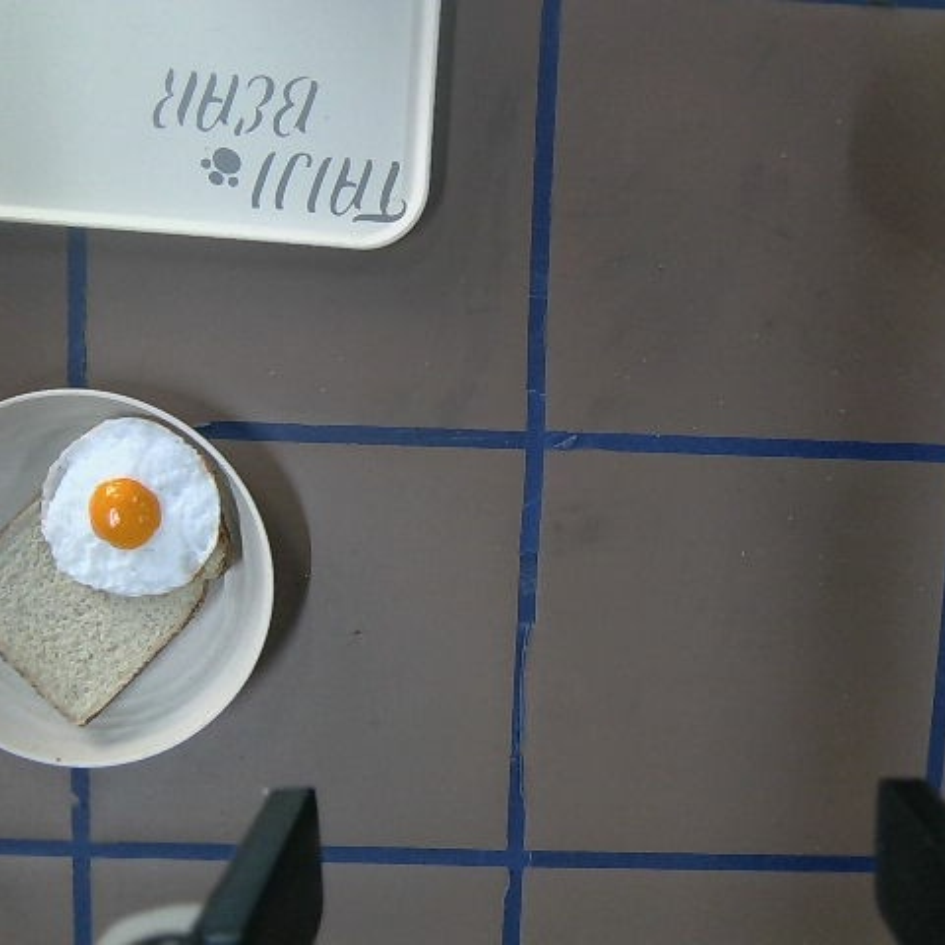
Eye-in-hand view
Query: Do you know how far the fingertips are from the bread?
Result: 41 centimetres
